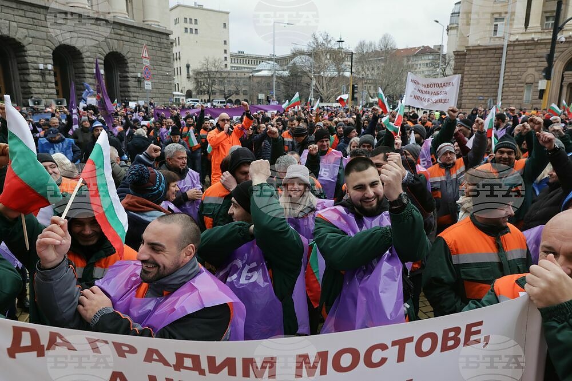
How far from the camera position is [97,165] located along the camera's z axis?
6.77 feet

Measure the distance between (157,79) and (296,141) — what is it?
26851mm

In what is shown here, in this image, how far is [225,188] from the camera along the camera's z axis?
349 cm

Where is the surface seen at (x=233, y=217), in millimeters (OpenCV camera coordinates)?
(-369, 188, 2676)

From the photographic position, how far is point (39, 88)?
22484 mm

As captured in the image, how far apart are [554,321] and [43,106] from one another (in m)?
24.9

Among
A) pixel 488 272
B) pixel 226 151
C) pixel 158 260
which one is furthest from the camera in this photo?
pixel 226 151

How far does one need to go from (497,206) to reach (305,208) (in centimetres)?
129

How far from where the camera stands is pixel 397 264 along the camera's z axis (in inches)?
78.3

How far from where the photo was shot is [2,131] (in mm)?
6238

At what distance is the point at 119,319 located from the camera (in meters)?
1.63

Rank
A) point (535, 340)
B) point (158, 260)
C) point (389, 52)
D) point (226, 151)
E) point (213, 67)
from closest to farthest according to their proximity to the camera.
point (535, 340), point (158, 260), point (226, 151), point (389, 52), point (213, 67)

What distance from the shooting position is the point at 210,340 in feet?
5.54

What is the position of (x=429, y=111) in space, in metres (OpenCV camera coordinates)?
(6.56, -3.59, 17.30)

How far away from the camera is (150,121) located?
13156 mm

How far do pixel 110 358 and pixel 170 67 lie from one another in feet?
108

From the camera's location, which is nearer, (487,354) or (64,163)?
(487,354)

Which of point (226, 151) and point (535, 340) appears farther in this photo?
point (226, 151)

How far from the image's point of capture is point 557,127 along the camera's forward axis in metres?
5.14

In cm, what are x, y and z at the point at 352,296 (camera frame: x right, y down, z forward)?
(37, 59, 213)

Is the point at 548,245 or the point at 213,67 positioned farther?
the point at 213,67

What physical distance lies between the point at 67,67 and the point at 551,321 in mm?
30650

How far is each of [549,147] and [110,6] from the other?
30.1 meters
